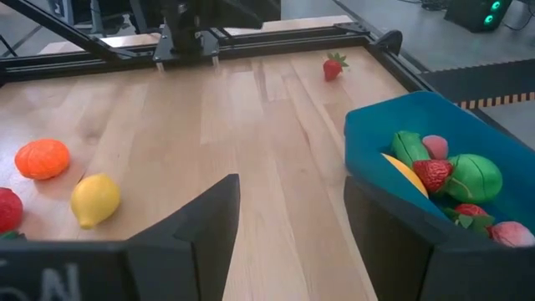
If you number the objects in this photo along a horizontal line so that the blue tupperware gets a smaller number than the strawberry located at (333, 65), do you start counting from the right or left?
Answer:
right
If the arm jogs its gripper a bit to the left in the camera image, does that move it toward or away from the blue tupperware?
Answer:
away from
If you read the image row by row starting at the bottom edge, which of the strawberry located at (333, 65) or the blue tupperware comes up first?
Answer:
the blue tupperware
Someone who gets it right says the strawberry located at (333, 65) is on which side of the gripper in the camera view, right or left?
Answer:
right
